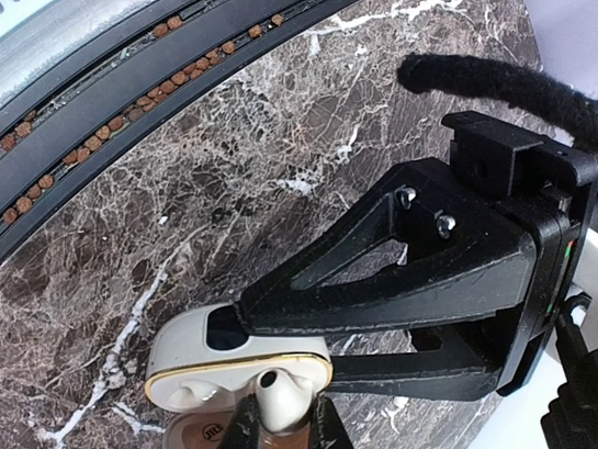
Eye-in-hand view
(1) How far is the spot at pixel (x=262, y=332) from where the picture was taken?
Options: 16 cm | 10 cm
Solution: 10 cm
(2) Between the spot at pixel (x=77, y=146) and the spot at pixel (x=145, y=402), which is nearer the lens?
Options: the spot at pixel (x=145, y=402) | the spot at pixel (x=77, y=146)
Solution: the spot at pixel (x=77, y=146)
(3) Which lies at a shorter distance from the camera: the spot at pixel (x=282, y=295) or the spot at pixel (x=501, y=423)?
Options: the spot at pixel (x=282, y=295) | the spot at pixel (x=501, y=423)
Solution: the spot at pixel (x=282, y=295)
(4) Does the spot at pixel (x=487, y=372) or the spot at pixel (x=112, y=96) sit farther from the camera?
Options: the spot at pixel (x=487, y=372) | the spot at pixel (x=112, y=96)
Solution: the spot at pixel (x=112, y=96)
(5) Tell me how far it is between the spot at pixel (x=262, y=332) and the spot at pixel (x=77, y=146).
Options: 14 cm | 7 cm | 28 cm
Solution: 14 cm
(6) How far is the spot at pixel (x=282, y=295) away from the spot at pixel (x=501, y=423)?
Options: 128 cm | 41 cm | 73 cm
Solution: 73 cm
